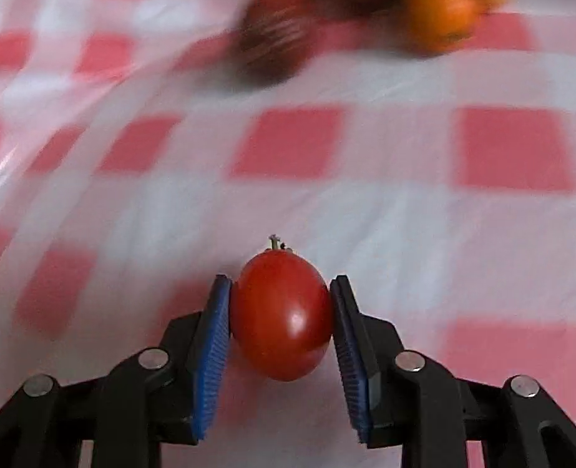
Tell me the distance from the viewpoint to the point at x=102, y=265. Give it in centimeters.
18.7 cm
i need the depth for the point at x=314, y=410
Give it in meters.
0.119 m
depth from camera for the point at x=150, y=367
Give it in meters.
0.078 m
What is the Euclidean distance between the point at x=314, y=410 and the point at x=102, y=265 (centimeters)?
13.3 cm
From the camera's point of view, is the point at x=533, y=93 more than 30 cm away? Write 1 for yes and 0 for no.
0
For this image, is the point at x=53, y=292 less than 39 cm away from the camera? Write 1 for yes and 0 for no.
1
